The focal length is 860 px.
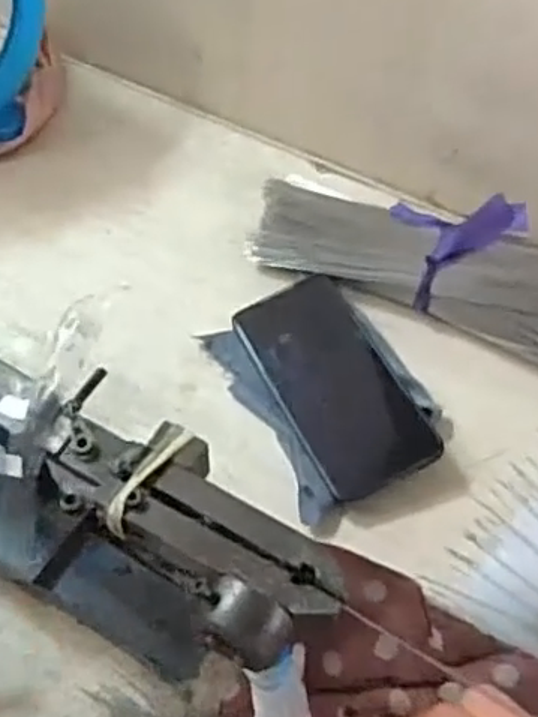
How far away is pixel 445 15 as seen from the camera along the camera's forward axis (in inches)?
22.65

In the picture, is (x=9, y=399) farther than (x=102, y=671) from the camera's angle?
No

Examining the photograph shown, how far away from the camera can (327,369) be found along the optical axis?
1.924 ft

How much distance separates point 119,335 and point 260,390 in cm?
11.4

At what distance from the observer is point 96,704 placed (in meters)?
0.469

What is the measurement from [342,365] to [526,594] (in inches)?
7.36

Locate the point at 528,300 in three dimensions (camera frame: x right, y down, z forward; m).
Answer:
(0.169, -0.037, 0.590)

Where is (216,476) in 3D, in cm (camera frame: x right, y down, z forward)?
(-3.6, 7.7, 55.4)

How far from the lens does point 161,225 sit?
0.678m

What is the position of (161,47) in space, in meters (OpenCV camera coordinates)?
(-0.092, -0.257, 0.718)

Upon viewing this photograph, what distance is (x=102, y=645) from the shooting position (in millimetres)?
494

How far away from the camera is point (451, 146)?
2.104 feet

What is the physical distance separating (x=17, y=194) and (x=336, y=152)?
26.5 cm

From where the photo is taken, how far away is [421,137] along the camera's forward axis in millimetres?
654

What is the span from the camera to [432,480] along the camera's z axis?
0.565 metres

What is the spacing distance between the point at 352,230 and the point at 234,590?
341 millimetres

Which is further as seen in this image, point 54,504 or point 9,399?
point 54,504

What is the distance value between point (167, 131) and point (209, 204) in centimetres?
9.9

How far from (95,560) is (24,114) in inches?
15.94

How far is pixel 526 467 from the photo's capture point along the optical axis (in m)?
0.530
